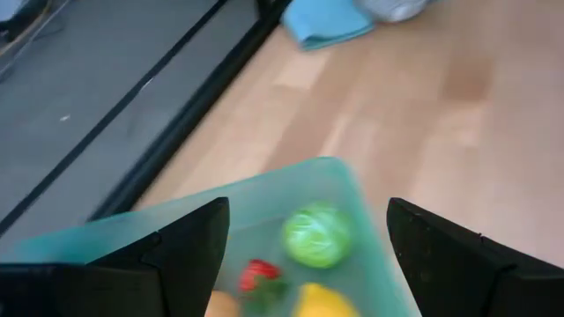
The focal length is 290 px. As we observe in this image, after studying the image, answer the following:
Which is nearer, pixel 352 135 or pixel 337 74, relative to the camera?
pixel 352 135

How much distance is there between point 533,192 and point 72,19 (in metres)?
3.112

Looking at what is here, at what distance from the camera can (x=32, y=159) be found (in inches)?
60.03

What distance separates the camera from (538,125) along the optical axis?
28.2cm

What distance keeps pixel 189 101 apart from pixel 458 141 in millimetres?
295

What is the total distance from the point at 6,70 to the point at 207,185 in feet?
8.803

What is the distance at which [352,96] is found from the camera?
33.4 centimetres

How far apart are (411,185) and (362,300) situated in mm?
113

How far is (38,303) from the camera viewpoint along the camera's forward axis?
36 millimetres

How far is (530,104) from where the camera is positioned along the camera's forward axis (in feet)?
0.974

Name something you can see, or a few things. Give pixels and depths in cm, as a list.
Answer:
- ribbed green ball [317, 235]: 20.7 cm

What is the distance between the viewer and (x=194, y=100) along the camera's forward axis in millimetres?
335

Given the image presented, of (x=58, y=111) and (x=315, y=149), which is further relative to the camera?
(x=58, y=111)

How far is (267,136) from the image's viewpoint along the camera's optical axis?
0.314 m

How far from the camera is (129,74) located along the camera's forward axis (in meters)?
1.837

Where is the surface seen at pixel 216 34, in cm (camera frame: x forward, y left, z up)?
(196.1, 47.3, 87.5)

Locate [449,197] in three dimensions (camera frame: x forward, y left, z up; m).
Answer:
(0.252, -0.147, -0.032)

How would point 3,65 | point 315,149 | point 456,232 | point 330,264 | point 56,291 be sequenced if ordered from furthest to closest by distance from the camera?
point 3,65 → point 315,149 → point 330,264 → point 456,232 → point 56,291
